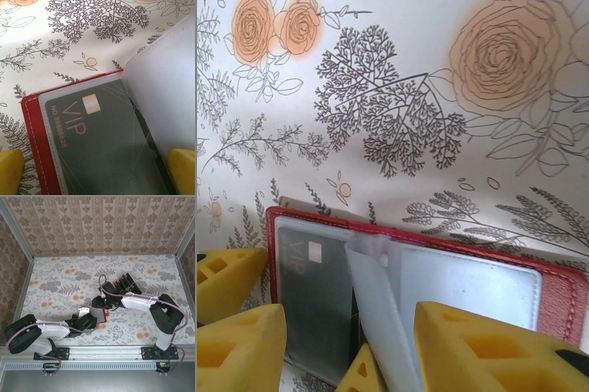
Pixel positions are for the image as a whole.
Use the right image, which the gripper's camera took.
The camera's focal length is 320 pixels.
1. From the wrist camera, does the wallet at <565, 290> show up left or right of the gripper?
right
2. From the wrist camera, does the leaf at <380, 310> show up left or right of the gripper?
right
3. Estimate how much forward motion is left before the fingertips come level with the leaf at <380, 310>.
roughly 4.1 centimeters
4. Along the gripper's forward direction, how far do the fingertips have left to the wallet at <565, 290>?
roughly 1.8 centimeters
